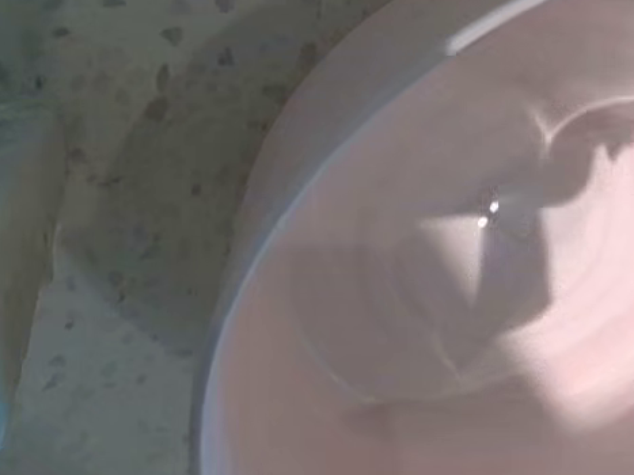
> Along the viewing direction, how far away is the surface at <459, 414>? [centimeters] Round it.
16 cm
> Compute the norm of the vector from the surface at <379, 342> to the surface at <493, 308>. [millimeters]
22 mm
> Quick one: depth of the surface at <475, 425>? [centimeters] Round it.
16 cm
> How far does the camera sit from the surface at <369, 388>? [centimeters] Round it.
16 cm
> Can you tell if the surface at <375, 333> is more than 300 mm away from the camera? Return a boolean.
false
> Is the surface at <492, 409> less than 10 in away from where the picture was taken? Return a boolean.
true
